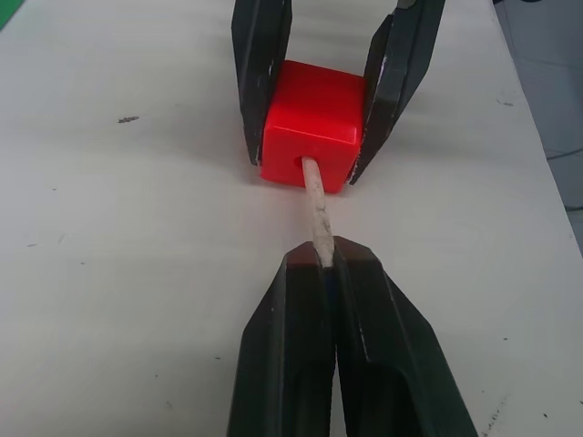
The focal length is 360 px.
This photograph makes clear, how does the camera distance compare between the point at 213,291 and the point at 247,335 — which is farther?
the point at 213,291

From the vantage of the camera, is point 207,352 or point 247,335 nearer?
point 247,335

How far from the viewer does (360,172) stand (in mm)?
120

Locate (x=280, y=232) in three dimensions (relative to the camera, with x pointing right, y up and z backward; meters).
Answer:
(-0.004, -0.005, -0.123)

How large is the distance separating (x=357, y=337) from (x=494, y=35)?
21.1 centimetres

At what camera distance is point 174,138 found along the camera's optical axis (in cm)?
14.3

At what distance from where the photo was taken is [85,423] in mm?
92

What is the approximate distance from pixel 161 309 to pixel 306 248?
52mm

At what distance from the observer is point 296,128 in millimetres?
108

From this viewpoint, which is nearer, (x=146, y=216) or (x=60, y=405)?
(x=60, y=405)

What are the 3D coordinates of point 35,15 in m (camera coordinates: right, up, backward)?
(-0.123, 0.097, -0.169)

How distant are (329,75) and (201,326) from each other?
0.299 ft

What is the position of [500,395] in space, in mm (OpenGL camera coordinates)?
(61, -52, -104)

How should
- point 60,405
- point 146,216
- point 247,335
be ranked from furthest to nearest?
point 146,216
point 60,405
point 247,335

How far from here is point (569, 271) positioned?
0.127 meters

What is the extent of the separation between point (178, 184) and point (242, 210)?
0.027 meters

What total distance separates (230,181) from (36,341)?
3.04 inches

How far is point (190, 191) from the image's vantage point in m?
0.130

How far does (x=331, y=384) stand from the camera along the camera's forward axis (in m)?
0.061

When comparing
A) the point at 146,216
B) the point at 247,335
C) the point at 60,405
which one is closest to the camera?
the point at 247,335

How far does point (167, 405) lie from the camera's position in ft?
0.311

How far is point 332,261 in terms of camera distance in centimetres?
8.5
